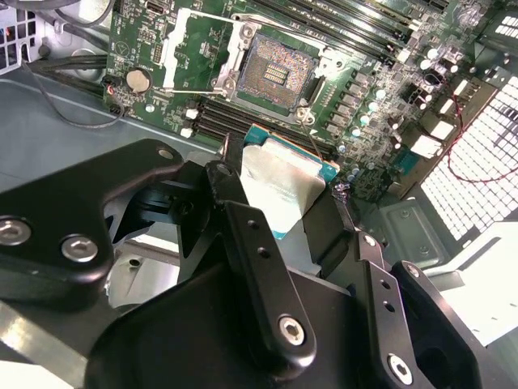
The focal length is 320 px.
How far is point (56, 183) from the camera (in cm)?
7.4
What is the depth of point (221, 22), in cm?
26.1
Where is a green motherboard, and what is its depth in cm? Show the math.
Location: (333, 72)
Edges: (106, 100), (435, 100)
Size in the image = 435 − 106 = 329 px
True size ≈ 30.3 cm
Depth = focal length × true size ÷ size in the image = 320 × 30.3 ÷ 329 = 29.5 cm
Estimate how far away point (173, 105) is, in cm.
30.4
